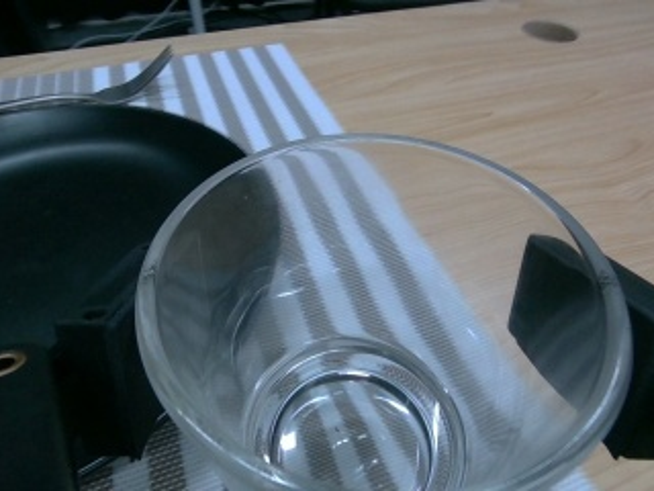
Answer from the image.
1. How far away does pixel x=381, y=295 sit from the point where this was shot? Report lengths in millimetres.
approx. 130 millimetres
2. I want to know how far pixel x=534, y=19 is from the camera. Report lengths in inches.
approx. 16.4 inches
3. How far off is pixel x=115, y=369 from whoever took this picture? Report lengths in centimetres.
approx. 6.6 centimetres
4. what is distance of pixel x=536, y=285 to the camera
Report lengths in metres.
approx. 0.091 metres
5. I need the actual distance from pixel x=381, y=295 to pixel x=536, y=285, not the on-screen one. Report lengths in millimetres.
approx. 48 millimetres
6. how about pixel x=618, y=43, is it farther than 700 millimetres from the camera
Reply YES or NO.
NO
